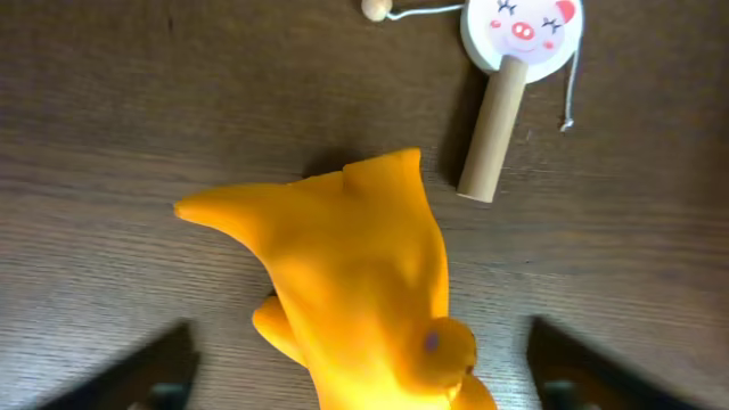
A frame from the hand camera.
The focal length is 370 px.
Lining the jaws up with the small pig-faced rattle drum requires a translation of 2.7 inches to the right and 2.7 inches up.
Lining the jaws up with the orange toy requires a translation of 0.3 inches to the left and 0.8 inches up.
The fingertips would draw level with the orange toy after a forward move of 0.8 inches.
